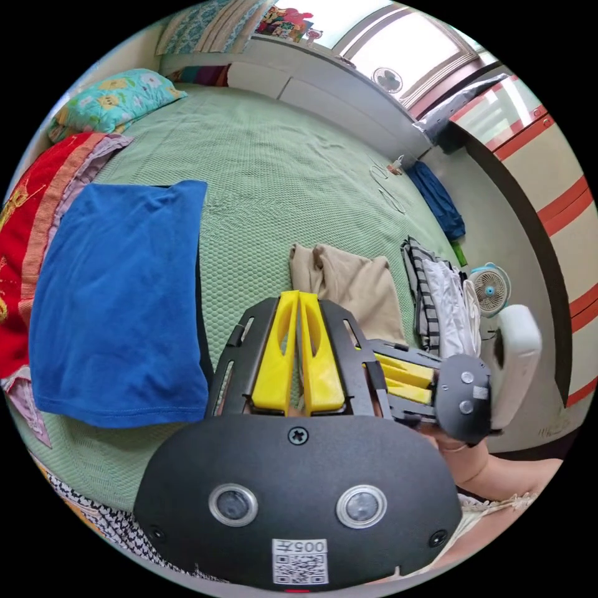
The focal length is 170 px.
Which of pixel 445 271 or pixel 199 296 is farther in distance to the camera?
pixel 445 271

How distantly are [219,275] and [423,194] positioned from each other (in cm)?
221.6

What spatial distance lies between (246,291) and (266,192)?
0.923 ft

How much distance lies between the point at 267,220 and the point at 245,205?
6.6cm

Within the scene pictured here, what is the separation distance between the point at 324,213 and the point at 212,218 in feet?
1.019

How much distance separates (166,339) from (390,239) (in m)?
0.751

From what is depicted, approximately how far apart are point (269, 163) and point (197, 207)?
0.332 meters

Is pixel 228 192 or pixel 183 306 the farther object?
pixel 228 192

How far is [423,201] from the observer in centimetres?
137.4

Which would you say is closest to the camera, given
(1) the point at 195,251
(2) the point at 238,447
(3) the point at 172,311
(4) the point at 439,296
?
(2) the point at 238,447

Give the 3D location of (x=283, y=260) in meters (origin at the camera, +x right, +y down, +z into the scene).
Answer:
(-0.037, -0.088, 0.352)

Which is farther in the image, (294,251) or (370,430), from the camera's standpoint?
(294,251)

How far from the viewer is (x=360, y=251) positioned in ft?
1.623

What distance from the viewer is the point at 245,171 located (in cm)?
39.0

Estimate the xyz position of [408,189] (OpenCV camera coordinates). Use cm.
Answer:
(98.2, -104.3, 122.2)

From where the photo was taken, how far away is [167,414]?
0.524ft

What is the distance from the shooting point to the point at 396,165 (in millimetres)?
1126

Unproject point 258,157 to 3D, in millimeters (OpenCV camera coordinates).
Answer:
(-140, -469, 434)

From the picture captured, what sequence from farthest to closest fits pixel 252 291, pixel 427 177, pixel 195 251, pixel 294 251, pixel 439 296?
pixel 427 177
pixel 439 296
pixel 294 251
pixel 252 291
pixel 195 251

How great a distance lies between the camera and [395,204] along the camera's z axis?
2.770 feet

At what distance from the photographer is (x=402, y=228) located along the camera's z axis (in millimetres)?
724

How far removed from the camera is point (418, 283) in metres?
0.568

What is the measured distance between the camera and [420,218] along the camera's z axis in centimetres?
100.2
